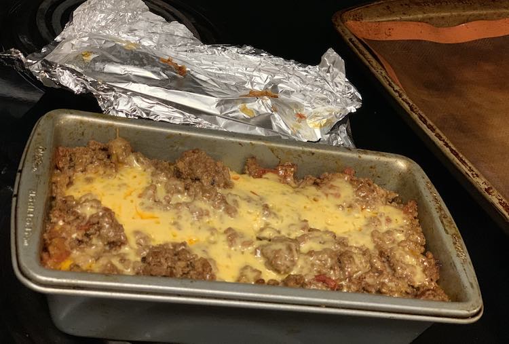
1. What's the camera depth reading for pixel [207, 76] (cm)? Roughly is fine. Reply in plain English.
Around 56 cm.
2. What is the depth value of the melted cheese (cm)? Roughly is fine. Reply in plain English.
Estimated at 45 cm.
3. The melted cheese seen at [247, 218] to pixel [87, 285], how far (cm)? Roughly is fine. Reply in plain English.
It's about 11 cm.
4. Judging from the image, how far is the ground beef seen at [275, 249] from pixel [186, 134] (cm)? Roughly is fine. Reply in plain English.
Just about 9 cm.
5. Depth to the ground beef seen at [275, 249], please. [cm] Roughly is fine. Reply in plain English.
The depth is 43 cm.
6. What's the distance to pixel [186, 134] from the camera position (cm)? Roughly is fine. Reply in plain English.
47 cm.
